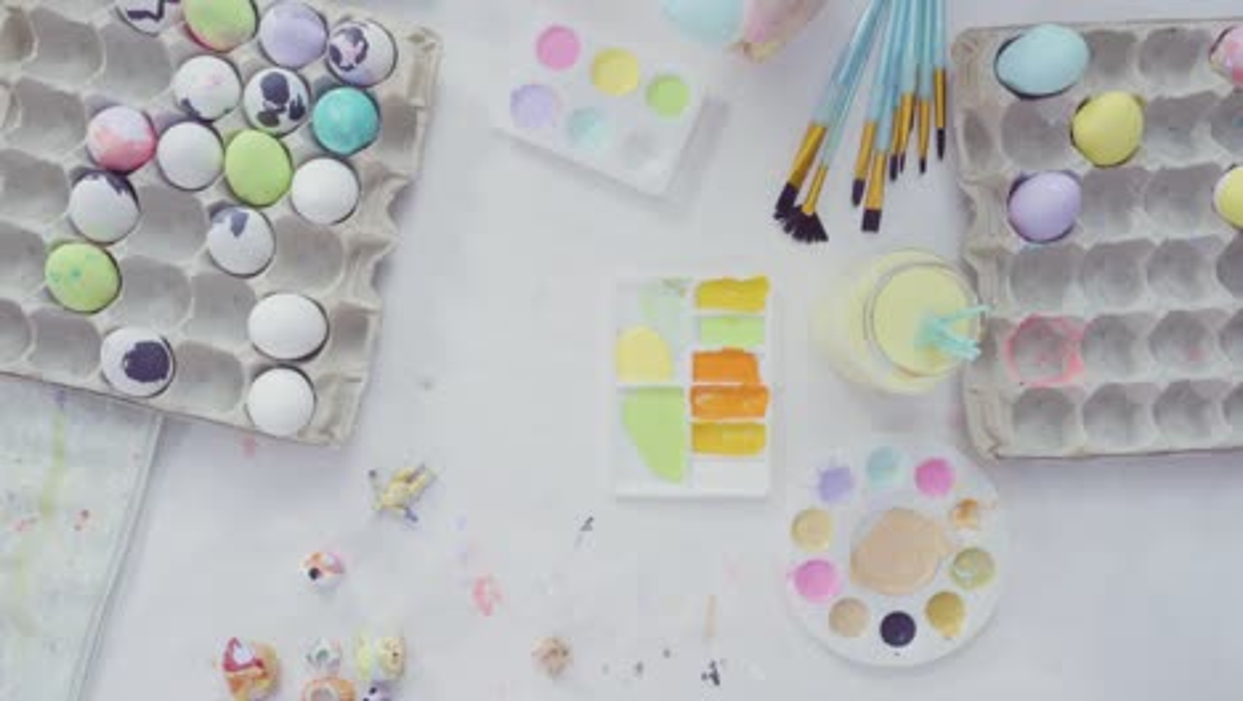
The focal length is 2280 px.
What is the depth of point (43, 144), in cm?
158.1
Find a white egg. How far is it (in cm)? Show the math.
Position in the image: (288, 327)
Endpoints: (250, 325), (328, 330)
Span in the image = sqrt((328 - 250)^2 + (330 - 325)^2) = 78 px
Physical span ≈ 5.2 cm
Depth = focal length * physical span / span in the image = 2280 * 5.2 / 78 = 152.0 cm
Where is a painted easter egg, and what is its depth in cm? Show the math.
Position in the image: (1042, 62)
Endpoints: (997, 75), (1087, 46)
Span in the image = sqrt((1087 - 997)^2 + (75 - 46)^2) = 95 px
Physical span ≈ 6.4 cm
Depth = focal length * physical span / span in the image = 2280 * 6.4 / 95 = 153.6 cm
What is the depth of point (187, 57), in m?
1.564
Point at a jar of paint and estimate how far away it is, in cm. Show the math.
Position in the image: (899, 322)
Endpoints: (814, 335), (981, 309)
Span in the image = sqrt((981 - 814)^2 + (335 - 309)^2) = 169 px
Physical span ≈ 11.4 cm
Depth = focal length * physical span / span in the image = 2280 * 11.4 / 169 = 153.8 cm
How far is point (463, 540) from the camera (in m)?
1.606
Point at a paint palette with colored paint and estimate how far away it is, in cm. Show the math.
Position in the image: (893, 550)
Endpoints: (787, 558), (1007, 545)
Span in the image = sqrt((1007 - 787)^2 + (558 - 545)^2) = 220 px
Physical span ≈ 15.6 cm
Depth = focal length * physical span / span in the image = 2280 * 15.6 / 220 = 161.7 cm
